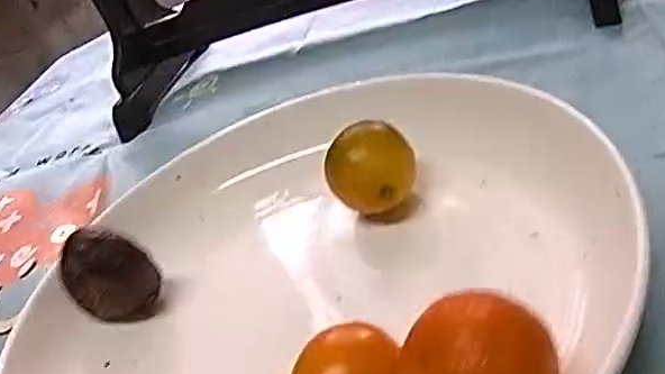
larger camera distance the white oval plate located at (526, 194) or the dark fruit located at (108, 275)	dark fruit
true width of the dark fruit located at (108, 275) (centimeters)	4.9
